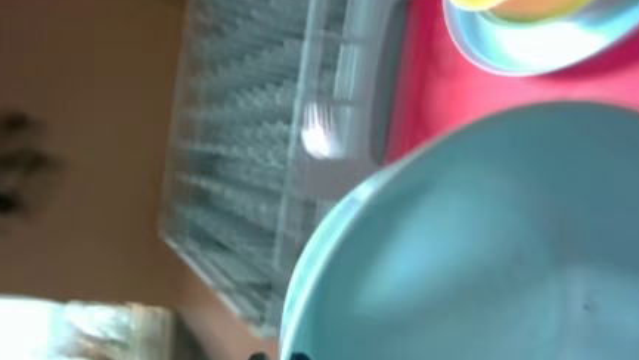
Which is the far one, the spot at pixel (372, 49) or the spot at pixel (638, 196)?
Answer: the spot at pixel (372, 49)
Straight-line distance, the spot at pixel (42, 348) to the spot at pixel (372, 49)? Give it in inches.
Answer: 55.5 inches
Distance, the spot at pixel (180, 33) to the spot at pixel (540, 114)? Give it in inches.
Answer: 36.9 inches
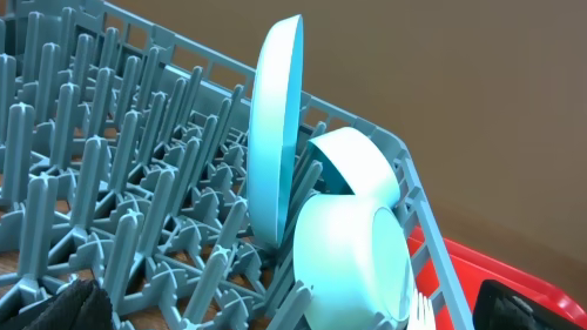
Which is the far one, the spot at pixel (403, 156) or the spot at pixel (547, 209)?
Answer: the spot at pixel (547, 209)
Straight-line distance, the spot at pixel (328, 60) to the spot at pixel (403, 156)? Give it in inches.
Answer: 7.8 inches
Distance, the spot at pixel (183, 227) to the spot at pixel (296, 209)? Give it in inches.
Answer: 4.4 inches
